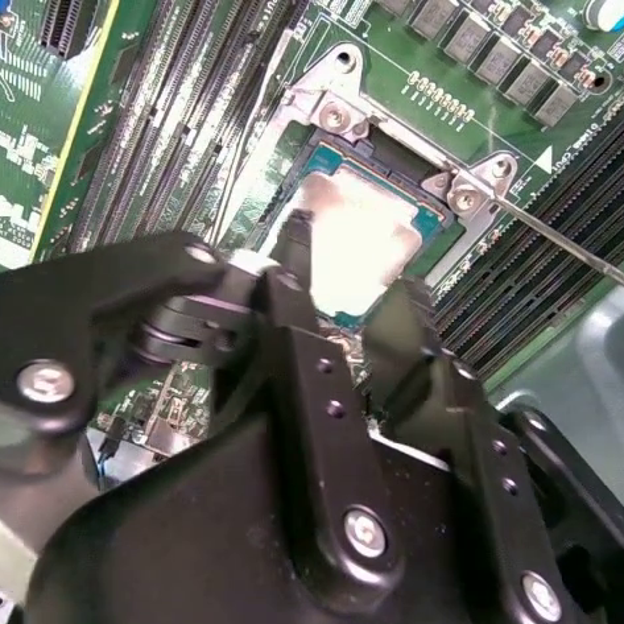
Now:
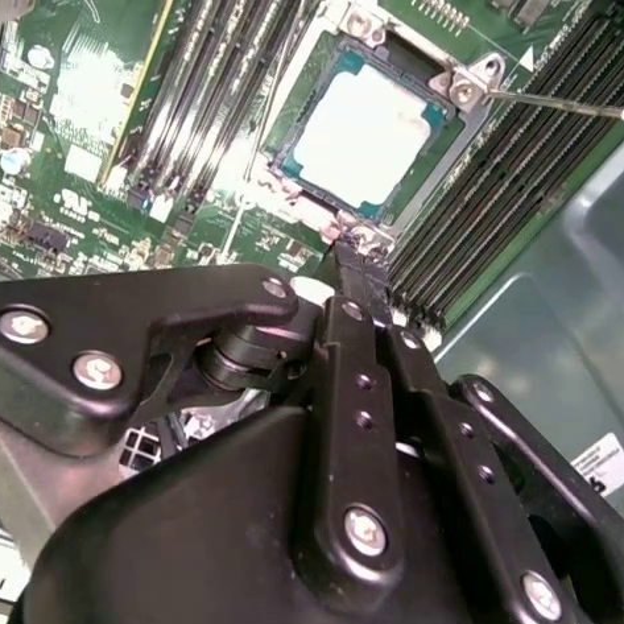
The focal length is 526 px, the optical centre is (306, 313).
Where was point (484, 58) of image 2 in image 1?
[492, 158]
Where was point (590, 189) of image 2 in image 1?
[613, 302]
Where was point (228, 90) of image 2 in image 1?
[177, 181]
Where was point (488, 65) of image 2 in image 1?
[497, 165]
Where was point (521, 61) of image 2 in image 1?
[538, 161]
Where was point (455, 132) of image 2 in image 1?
[453, 238]
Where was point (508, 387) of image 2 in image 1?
hidden
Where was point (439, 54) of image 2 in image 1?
[435, 155]
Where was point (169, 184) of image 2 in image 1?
hidden
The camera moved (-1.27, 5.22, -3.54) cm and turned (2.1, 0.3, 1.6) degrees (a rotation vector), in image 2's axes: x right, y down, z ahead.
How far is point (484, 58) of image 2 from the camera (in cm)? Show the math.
Same point in image 1: (492, 158)
Lens distortion: small
With the camera's turn undone = (492, 158) rotated by (-2.1, -0.3, -1.6) degrees = (483, 174)
Shift in y = 174 − 58 = 116 px
Pixels from centre = 174 − 313 = -139 px
Depth = (focal length × move down − pixels from centre × move ahead) ÷ shift = (526 × 5.22 − (-139) × (-3.54)) ÷ 116 = (2745.72 − 492.06) ÷ 116 = 2253.66 ÷ 116 = 19.4 cm
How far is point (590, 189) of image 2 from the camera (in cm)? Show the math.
Same point in image 1: (613, 302)
Lens distortion: small
With the camera's turn undone = (613, 302) rotated by (-2.1, -0.3, -1.6) degrees = (609, 313)
Shift in y = 313 − 189 = 124 px
Pixels from centre = 313 − 313 = 0 px
Depth = (focal length × move down − pixels from centre × move ahead) ÷ shift = (526 × 5.22 − 0 × (-3.54)) ÷ 124 = (2745.72 − 0) ÷ 124 = 2745.72 ÷ 124 = 22.1 cm
